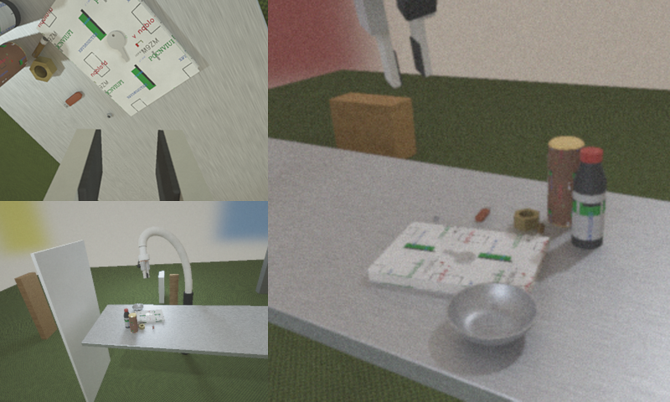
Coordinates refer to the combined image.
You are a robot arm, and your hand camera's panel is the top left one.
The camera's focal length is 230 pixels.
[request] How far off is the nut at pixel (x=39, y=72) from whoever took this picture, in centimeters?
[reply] approx. 42.4 centimeters
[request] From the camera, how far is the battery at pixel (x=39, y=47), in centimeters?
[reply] approx. 39.2 centimeters
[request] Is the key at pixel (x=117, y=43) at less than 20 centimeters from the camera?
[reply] no
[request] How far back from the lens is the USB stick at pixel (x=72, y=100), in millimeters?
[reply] approx. 449 millimeters
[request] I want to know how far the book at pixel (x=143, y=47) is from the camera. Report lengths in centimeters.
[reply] approx. 35.2 centimeters
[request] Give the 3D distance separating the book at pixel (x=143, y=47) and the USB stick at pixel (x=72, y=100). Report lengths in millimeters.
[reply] approx. 182 millimeters
